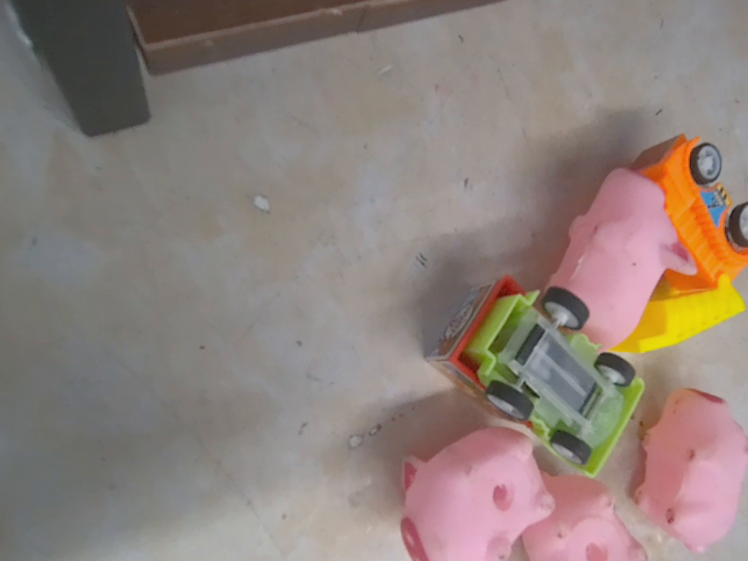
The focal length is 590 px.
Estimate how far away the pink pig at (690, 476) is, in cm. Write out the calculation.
Physical size ≈ 3.9 cm
Edge pixels: (659, 524), (731, 415)
Size in the image = √((731 - 659)² + (524 - 415)²) = 131 px
Depth = focal length · physical size / size in the image = 590 · 3.9 / 131 = 17.6 cm
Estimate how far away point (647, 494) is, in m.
0.193
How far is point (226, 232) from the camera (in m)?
0.147
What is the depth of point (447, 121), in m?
0.170
